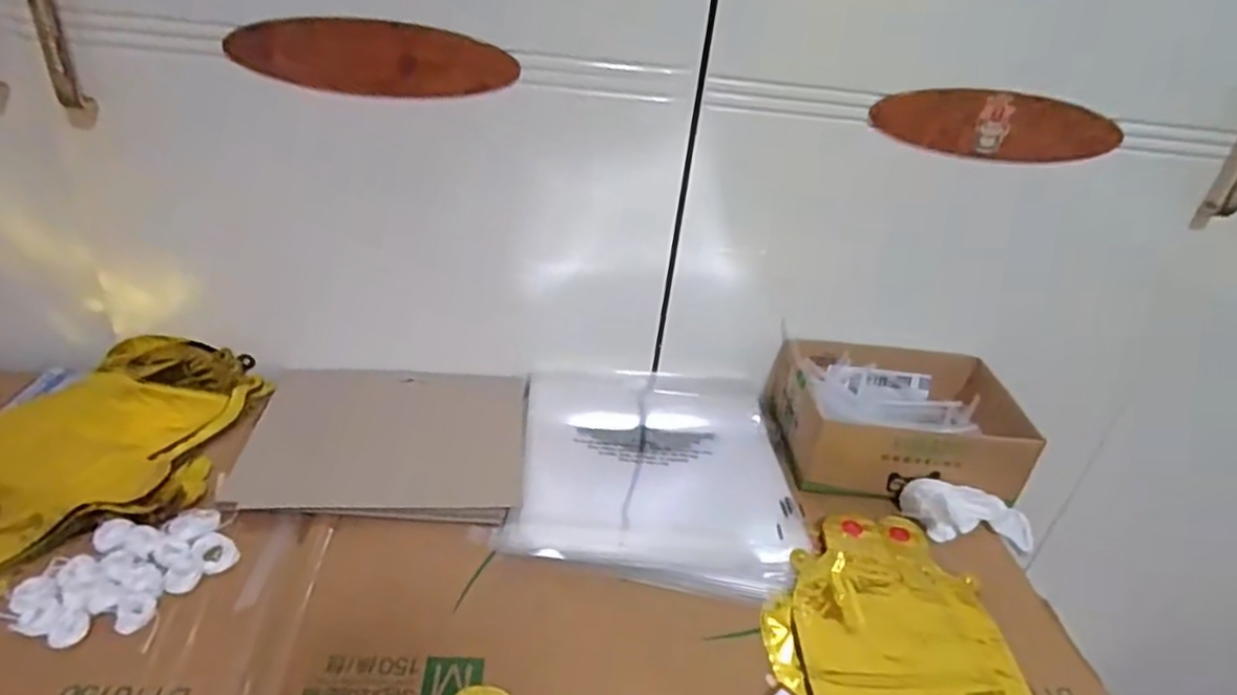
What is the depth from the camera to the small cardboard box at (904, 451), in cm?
62.4
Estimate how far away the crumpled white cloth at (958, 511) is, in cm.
57.0
